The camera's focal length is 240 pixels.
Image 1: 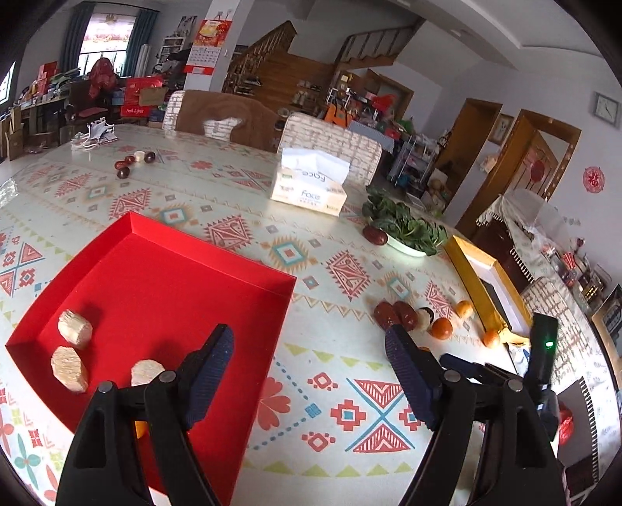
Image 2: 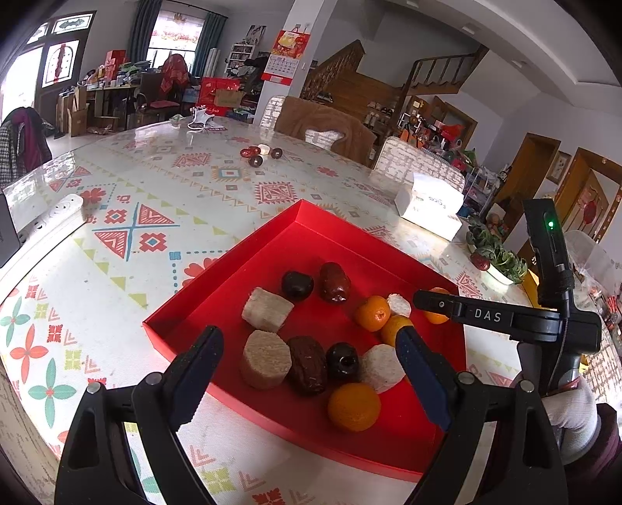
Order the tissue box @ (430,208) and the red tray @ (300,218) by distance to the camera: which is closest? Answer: the red tray
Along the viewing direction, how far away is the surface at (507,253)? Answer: roughly 431 millimeters
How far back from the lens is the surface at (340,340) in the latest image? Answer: roughly 199 millimeters
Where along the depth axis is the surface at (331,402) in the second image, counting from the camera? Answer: roughly 135 millimeters
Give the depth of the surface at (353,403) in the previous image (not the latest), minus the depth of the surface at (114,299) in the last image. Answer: 52 millimeters
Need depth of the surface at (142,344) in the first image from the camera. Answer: roughly 171 millimeters
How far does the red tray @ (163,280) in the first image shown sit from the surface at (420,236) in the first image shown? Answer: roughly 440 millimeters
